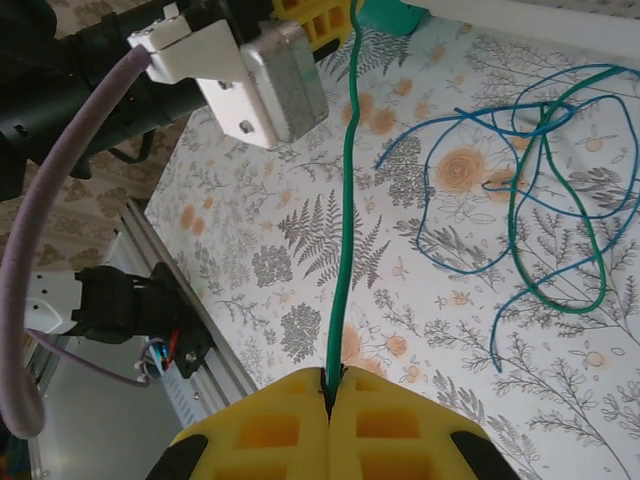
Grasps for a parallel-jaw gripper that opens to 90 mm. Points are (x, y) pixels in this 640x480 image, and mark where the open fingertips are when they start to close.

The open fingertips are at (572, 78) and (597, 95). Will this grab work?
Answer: Yes

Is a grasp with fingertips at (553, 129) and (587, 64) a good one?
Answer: No

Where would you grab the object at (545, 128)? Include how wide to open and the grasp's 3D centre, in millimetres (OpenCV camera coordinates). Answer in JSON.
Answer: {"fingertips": [[500, 135], [545, 140]], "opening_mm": 34, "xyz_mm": [155, -79, 301]}

